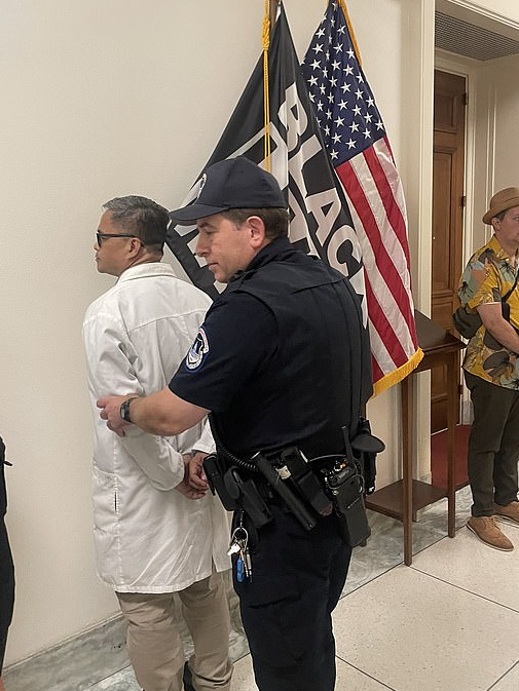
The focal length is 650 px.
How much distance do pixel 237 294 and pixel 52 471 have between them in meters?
1.04

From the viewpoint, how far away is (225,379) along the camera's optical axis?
137 cm

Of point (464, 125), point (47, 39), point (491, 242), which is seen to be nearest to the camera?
point (47, 39)

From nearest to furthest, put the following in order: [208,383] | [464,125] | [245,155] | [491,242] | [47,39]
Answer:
[208,383] → [47,39] → [245,155] → [491,242] → [464,125]

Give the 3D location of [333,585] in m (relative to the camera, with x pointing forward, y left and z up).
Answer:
(1.67, -0.18, -0.60)

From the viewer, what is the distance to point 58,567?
2108 mm

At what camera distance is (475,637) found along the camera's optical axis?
247cm

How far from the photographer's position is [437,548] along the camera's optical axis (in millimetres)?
3108

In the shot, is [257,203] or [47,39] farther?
[47,39]

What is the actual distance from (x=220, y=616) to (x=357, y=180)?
66.3 inches

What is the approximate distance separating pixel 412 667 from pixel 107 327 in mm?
1581

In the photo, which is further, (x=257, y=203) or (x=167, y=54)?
(x=167, y=54)

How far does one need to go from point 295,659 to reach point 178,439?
2.21ft

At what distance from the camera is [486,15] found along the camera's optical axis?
11.1 ft

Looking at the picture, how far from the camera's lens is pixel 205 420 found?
197 centimetres

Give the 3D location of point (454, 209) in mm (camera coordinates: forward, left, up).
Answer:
(4544, -1363, 950)

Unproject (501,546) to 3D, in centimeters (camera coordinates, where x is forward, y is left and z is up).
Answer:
(309, -111, -93)

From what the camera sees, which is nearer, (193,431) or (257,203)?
(257,203)

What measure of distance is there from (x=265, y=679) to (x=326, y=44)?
2200 mm

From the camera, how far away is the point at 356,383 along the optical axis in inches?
62.2

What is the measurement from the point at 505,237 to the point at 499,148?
5.62ft

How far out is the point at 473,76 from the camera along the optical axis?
4.47 metres

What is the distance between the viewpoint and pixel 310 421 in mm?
1472
